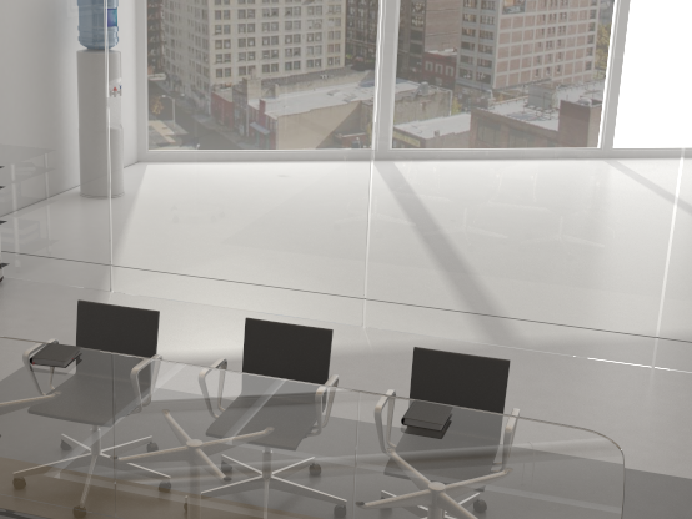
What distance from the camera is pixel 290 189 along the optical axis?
7328mm

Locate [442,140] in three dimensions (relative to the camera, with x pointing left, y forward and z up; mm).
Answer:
(-603, 6961, 744)

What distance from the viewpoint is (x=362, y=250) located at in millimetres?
7300

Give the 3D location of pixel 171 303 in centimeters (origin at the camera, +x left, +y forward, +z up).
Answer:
(122, 773, -31)

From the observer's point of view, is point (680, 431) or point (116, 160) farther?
point (116, 160)

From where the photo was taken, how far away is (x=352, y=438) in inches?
162

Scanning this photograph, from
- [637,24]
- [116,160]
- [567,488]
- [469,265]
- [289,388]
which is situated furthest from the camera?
[116,160]

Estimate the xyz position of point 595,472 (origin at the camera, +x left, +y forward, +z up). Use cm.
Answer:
(-89, 394, -76)

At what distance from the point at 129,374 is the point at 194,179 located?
10.1ft

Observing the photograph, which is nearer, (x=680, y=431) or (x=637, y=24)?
(x=680, y=431)

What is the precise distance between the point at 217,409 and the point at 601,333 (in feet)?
11.2

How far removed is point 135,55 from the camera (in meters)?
7.39

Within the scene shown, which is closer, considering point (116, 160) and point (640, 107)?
point (640, 107)

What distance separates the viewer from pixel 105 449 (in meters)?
3.93

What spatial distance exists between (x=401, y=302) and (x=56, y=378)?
10.5 ft

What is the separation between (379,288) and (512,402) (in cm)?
139

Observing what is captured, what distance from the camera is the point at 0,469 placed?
3.75m

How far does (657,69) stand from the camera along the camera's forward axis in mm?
6505

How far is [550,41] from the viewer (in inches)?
261

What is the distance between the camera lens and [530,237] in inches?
274

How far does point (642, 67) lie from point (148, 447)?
13.0ft

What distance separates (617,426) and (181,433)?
2910 mm

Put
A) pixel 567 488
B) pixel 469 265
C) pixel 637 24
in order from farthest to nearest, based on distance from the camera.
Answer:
pixel 469 265, pixel 637 24, pixel 567 488
